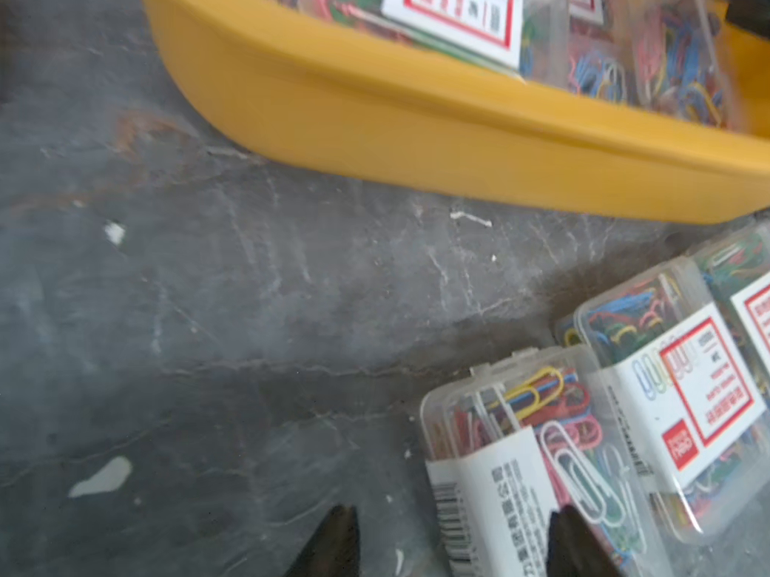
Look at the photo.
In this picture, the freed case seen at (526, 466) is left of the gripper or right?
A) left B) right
B) right
